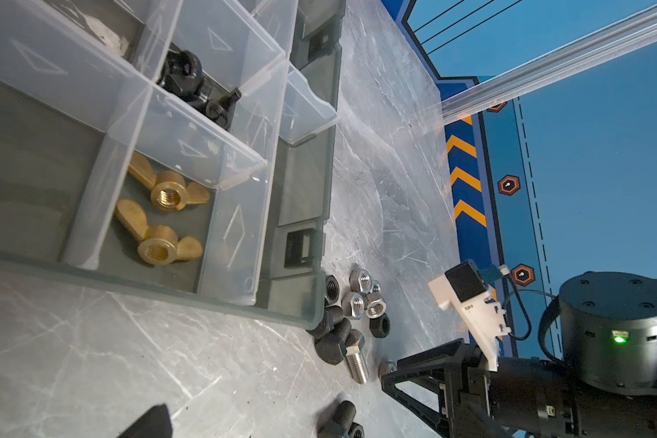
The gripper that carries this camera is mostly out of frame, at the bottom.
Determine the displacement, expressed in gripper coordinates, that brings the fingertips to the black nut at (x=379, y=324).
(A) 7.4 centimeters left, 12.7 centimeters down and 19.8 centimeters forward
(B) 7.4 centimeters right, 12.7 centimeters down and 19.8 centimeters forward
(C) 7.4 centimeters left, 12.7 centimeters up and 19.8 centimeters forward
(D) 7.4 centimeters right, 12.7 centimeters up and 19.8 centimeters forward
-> B
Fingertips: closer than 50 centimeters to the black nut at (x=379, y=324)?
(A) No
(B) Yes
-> B
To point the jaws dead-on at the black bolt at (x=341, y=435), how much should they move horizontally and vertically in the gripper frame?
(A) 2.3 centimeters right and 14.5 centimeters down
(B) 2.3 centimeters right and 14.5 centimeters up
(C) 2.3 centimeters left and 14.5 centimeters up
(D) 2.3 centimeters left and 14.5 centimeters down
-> A
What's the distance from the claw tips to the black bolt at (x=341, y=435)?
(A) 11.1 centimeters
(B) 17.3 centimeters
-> B
